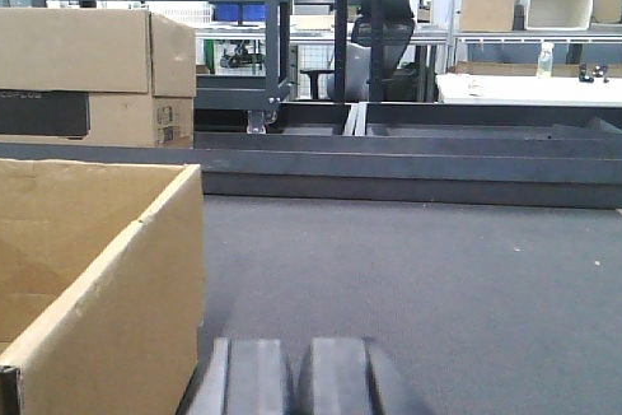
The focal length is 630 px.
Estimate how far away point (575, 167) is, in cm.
96.7
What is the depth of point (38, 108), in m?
1.052
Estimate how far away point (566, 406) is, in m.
0.534
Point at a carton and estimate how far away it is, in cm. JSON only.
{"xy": [28, 75], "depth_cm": 102.9}
